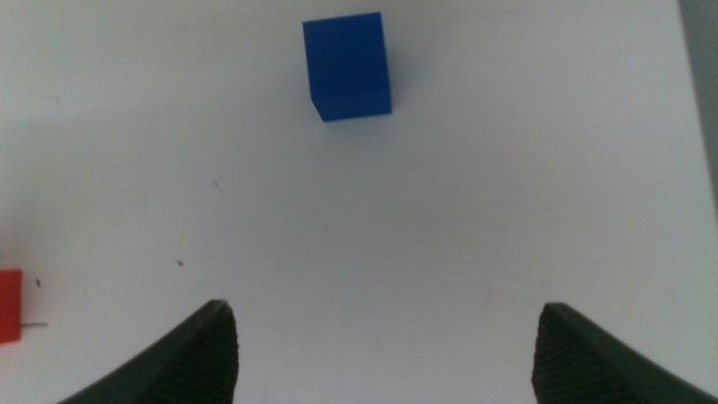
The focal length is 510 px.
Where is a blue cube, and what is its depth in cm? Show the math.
Location: (350, 90)
Endpoints: (308, 72), (386, 62)
Span in pixels = √((386 - 308)² + (72 - 62)²) = 79 px
True span ≈ 4.8 cm
Distance = focal length × true span / span in pixels = 510 × 4.8 / 79 = 31.0 cm
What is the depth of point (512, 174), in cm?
34.5
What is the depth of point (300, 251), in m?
0.35
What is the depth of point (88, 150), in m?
0.37
